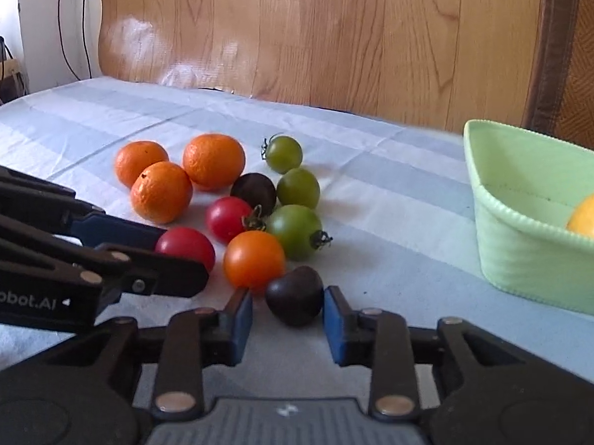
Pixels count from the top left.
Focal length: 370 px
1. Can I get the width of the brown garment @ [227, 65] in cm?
can't see any brown garment
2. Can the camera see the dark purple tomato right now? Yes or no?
yes
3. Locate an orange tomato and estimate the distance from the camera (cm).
[254, 260], 16.5 cm
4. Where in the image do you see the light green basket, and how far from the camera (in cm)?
[517, 247], 15.0 cm
